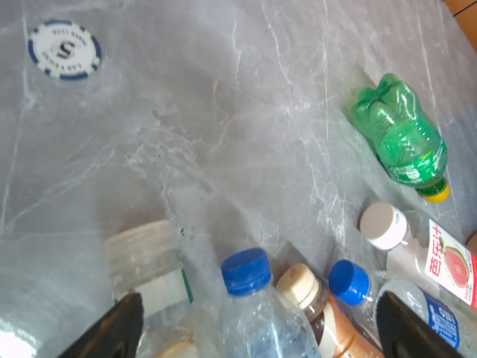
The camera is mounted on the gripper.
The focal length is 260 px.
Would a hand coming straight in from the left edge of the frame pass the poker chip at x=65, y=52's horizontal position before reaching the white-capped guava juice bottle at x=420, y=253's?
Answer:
Yes
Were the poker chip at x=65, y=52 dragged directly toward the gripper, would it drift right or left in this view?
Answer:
Right
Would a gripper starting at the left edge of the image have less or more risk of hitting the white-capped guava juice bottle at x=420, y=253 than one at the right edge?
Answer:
Less
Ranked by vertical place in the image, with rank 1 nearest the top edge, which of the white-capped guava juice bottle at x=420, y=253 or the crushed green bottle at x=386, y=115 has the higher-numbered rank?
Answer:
The white-capped guava juice bottle
